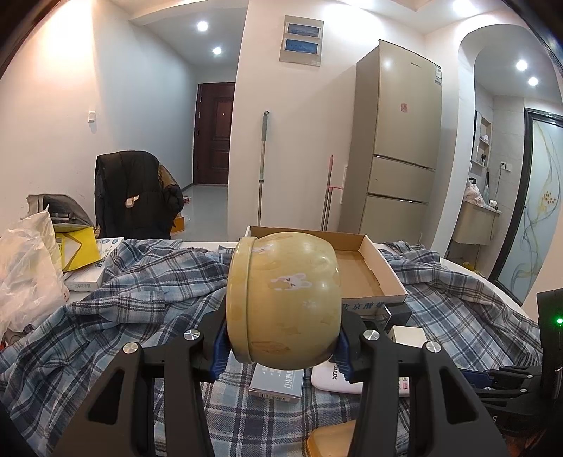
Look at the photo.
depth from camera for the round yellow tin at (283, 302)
Approximately 7.6 centimetres.
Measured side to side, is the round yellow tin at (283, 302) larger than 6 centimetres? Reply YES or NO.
NO.
